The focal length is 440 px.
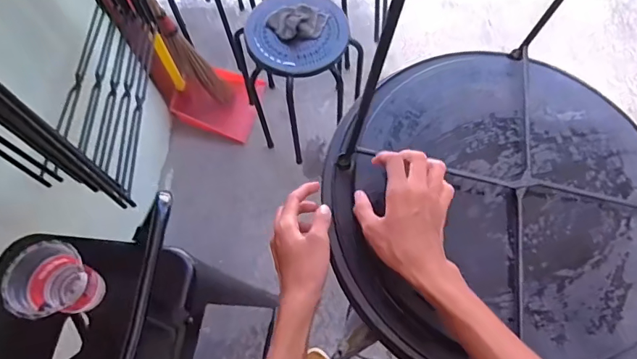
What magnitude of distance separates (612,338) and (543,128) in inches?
10.47

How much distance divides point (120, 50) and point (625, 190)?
3.198 ft

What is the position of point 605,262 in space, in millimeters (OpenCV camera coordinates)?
(346, 100, 526)

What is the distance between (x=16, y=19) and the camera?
2.718ft

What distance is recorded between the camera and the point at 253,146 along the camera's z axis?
160.1 centimetres

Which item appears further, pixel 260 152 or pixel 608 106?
pixel 260 152

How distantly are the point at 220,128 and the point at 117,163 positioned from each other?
0.77 m

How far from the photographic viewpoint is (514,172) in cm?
56.3

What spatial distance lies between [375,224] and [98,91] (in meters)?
0.73

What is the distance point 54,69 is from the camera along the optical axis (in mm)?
923

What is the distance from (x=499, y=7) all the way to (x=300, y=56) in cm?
112.7

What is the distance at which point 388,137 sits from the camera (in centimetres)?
58.3

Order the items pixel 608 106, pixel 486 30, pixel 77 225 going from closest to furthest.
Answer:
pixel 608 106 < pixel 77 225 < pixel 486 30

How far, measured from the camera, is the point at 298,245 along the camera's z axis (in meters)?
0.46

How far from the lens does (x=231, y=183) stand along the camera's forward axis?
1.50 m

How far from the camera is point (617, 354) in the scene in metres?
0.48

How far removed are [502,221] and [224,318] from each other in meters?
1.06

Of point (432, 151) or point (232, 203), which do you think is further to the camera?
point (232, 203)

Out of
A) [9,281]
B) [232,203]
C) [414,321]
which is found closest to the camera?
[414,321]

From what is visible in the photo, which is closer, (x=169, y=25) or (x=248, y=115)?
(x=169, y=25)

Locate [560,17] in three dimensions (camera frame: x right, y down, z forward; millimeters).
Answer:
(951, -637, 1684)

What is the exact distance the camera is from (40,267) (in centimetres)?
60.3

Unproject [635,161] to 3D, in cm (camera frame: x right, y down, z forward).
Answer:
(42.7, -2.4, 58.0)
